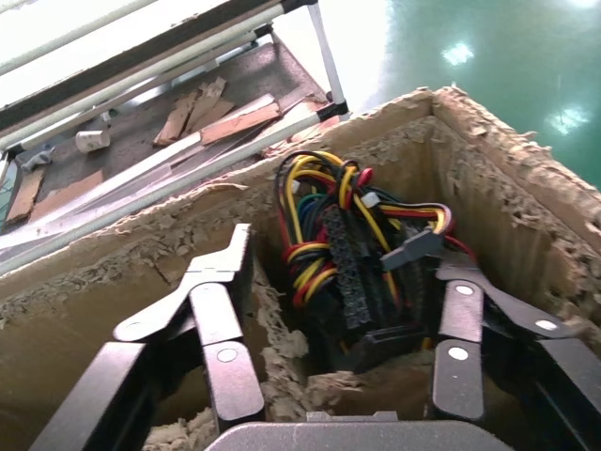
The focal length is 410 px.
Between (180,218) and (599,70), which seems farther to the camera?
(599,70)

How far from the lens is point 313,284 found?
0.504 feet

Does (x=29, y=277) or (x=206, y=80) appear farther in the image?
(x=206, y=80)

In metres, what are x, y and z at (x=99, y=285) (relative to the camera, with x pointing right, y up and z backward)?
(-0.094, -0.028, -0.189)

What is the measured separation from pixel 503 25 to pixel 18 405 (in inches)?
88.48

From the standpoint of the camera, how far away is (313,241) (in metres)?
0.17

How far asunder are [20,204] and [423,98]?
152.0cm

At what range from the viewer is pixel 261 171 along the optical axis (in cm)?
18.0

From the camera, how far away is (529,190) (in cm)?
13.7

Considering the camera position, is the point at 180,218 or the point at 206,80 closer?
the point at 180,218

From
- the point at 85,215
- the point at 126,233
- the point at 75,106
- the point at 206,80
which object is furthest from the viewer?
the point at 206,80

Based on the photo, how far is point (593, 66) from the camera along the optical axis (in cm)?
155.3

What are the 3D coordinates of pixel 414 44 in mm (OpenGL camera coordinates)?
(560, 889, -2018)

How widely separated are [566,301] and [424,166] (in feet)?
0.27

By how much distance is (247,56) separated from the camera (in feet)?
4.97

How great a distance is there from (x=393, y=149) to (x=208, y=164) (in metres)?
0.95

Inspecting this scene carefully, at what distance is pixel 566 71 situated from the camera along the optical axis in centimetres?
157.8

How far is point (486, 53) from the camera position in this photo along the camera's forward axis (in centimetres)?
180.2

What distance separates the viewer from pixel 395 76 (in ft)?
6.18

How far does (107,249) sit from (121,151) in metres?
1.31

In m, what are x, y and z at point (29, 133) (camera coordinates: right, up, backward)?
(-0.555, 0.188, -0.832)

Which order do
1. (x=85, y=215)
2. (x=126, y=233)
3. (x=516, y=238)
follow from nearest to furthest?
(x=516, y=238) < (x=126, y=233) < (x=85, y=215)
